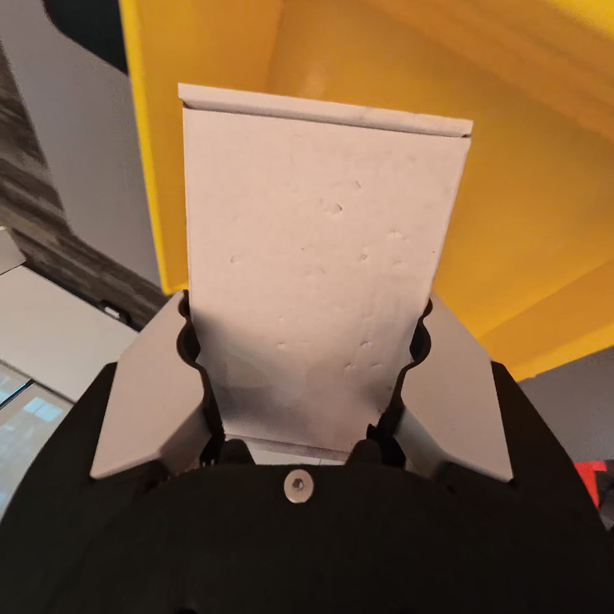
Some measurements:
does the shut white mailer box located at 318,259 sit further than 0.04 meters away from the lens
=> Yes
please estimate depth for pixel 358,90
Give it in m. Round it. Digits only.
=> 0.16
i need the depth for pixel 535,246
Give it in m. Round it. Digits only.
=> 0.19
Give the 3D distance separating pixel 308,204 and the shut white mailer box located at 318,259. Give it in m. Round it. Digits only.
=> 0.02
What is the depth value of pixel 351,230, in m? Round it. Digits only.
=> 0.10
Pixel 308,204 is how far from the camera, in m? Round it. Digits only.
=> 0.10
